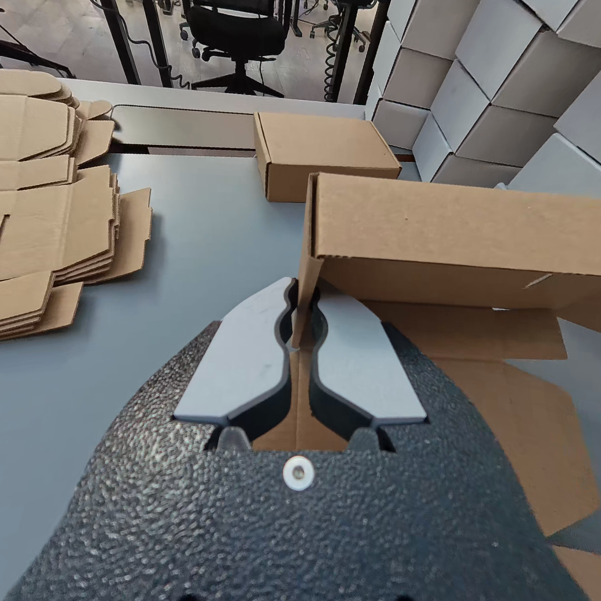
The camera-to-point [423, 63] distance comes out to 12.2 in.
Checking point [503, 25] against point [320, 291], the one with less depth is point [320, 291].
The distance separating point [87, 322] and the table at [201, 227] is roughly 4.8 in.
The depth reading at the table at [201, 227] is 9.7 in.
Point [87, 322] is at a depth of 7.2 in.
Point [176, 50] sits 87.1 in from the camera.
